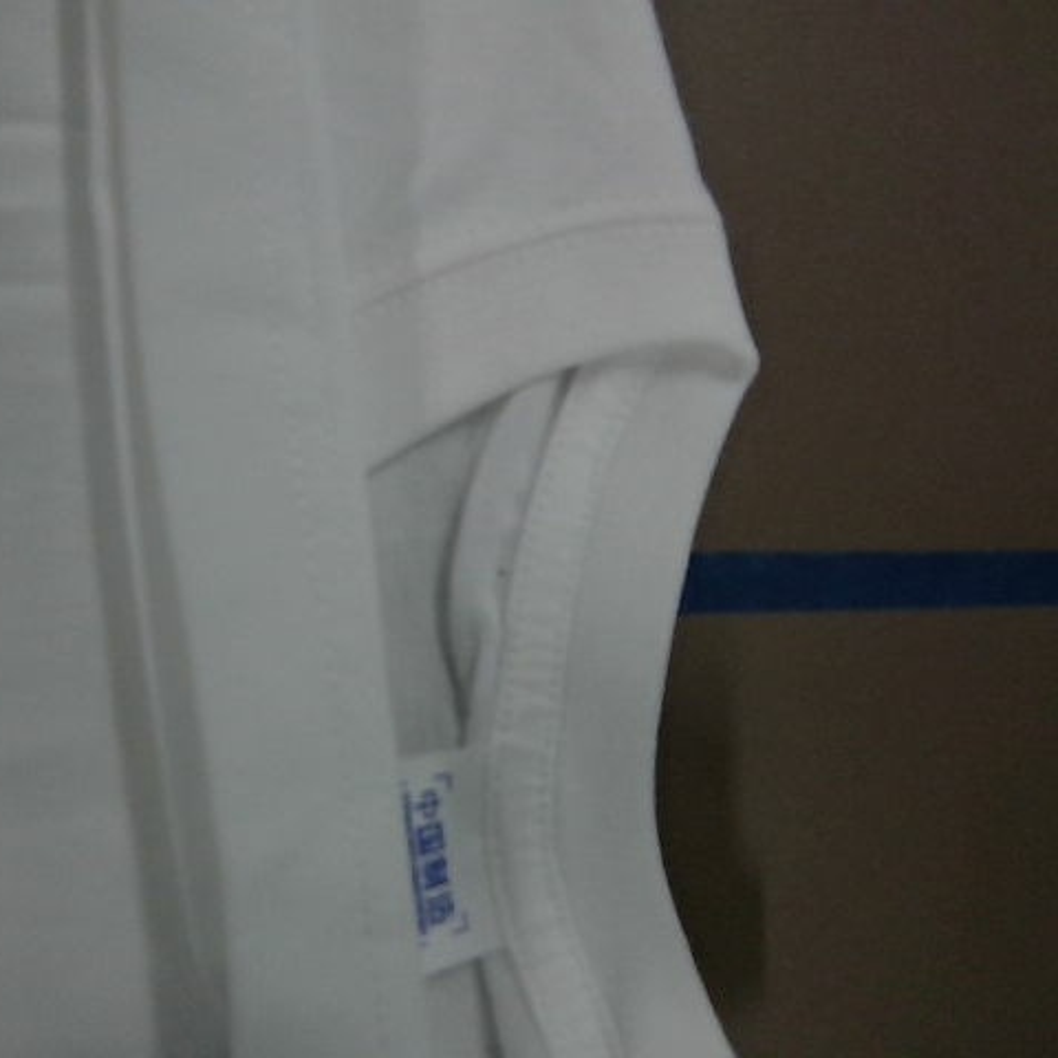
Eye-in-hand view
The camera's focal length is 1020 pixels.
**Question:** How long is the small white label seen at <439, 781> at its longest point? Reply in plain English.
**Answer:** around 3.0 centimetres

**Question:** For a two-finger grasp, how wide is the small white label seen at <439, 781>? Reply in plain English.
**Answer:** Approximately 1.0 centimetres.

**Question:** How far is the small white label seen at <439, 781> from me, looking through this camera? Reply in plain English.
**Answer:** Looks like 14.3 centimetres.

